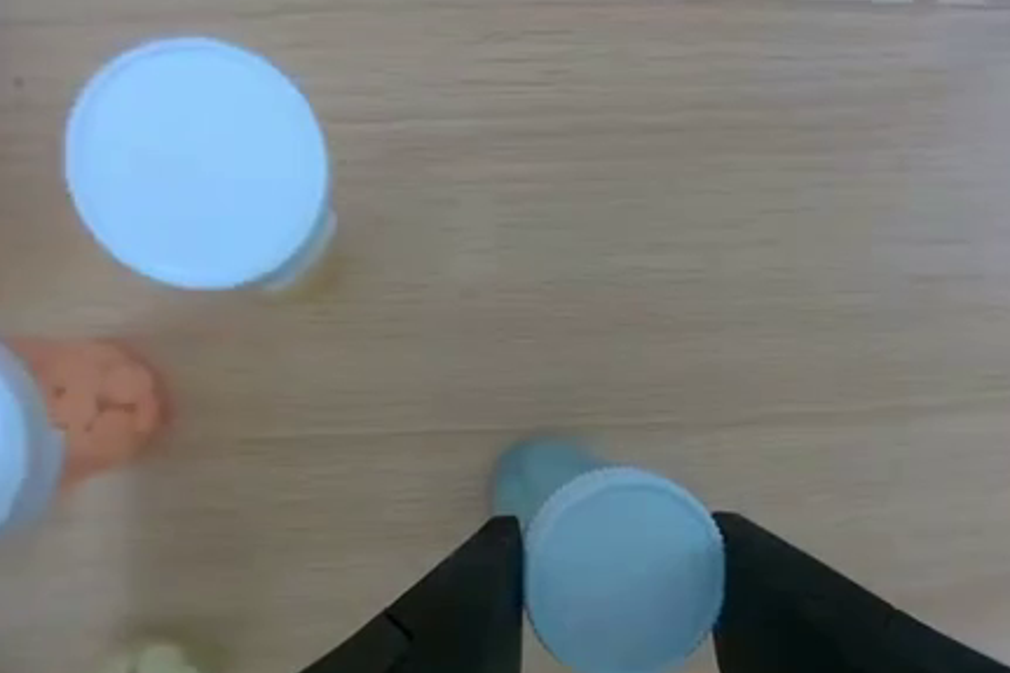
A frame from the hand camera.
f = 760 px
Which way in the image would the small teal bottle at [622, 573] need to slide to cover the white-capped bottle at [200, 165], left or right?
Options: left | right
left
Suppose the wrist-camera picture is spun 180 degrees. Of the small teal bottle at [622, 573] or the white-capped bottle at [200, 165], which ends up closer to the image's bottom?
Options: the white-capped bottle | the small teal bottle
the white-capped bottle
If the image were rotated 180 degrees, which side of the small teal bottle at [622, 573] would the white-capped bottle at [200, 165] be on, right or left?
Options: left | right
right
